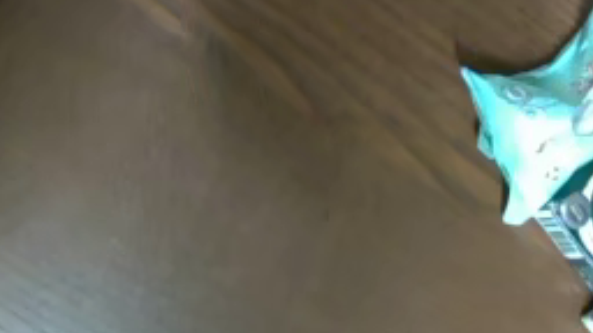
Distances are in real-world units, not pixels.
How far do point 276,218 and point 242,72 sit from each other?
0.07 meters

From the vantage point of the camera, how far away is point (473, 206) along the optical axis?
37.7 centimetres

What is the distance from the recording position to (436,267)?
371 mm

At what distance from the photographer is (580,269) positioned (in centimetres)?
37.7

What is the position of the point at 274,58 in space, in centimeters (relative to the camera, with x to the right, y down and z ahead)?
(-1.0, -5.1, 36.5)

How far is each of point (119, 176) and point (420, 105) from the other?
0.15m

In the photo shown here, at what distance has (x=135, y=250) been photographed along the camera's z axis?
34.5cm

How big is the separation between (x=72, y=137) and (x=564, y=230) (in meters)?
0.24

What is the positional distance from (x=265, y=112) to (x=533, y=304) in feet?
0.55

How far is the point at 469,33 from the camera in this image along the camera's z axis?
0.38m

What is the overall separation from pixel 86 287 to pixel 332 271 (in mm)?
114

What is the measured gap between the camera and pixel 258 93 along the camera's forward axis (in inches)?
14.24

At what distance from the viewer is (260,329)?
1.157ft

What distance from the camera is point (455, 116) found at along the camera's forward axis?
37.9 centimetres

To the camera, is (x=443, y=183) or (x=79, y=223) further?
(x=443, y=183)

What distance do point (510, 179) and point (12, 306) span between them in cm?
23.8

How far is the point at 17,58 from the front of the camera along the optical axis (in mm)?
343

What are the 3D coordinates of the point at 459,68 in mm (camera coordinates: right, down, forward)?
(83, -49, 381)

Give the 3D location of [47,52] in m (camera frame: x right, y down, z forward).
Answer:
(-0.110, -0.050, 0.345)

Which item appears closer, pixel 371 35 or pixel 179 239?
pixel 179 239
